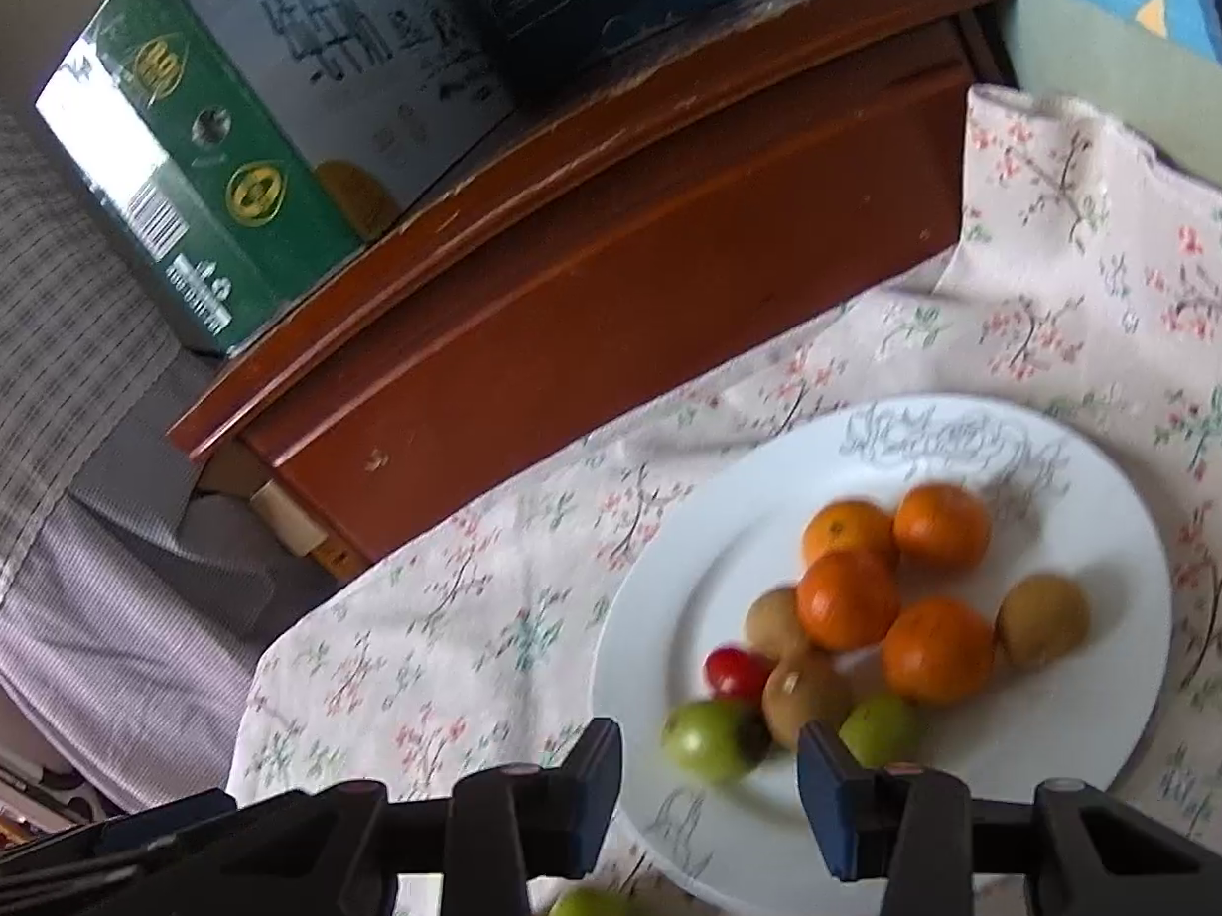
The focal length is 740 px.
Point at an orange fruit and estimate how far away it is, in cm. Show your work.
Position in the image: (936, 655)
Endpoints: (937, 596), (937, 704)
Span in pixels = 704 − 596 = 108 px
Real span ≈ 3.1 cm
Distance from the camera = focal length × real span ÷ span in pixels = 740 × 3.1 ÷ 108 = 21.2 cm
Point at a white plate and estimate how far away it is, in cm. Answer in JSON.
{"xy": [1068, 511], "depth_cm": 22.8}
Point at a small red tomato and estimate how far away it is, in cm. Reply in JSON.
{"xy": [732, 668], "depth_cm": 24.3}
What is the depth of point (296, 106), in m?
0.257
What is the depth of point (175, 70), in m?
0.211
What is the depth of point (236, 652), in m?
0.549
